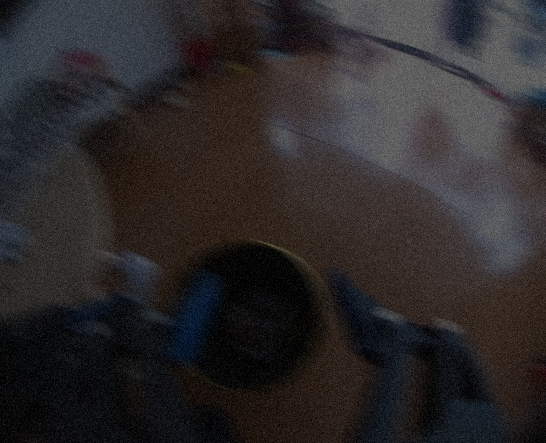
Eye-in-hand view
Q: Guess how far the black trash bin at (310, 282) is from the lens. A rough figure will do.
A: 0.31 m.
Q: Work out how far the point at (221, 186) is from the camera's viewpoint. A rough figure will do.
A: 0.79 m.
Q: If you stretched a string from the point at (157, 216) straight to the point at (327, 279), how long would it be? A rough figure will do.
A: 0.65 m.
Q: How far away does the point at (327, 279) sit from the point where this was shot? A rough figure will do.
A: 0.56 m.
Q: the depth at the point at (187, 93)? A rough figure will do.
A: 1.38 m.
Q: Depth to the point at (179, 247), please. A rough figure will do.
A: 0.68 m.
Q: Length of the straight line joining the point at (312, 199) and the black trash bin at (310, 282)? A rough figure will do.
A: 0.43 m.
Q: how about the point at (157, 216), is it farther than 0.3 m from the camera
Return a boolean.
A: True
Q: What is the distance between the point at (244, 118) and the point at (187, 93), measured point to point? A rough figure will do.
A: 0.78 m.
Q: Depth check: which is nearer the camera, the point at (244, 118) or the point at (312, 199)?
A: The point at (312, 199).
